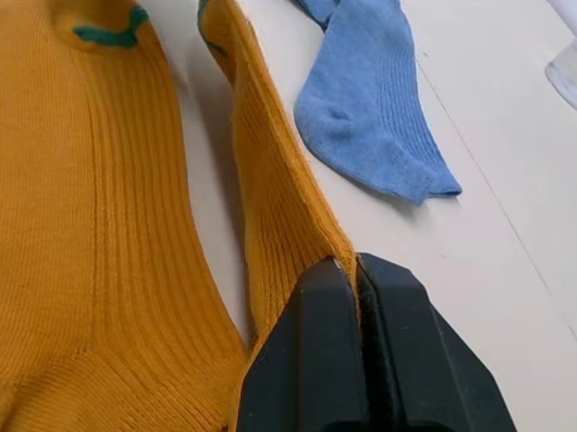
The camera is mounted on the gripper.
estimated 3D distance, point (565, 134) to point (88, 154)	40.7 cm
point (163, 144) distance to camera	18.1 cm
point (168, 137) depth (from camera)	18.3 cm
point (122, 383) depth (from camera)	12.8 cm
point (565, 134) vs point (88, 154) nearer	point (88, 154)
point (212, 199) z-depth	18.4 cm
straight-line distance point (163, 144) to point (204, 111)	3.5 cm
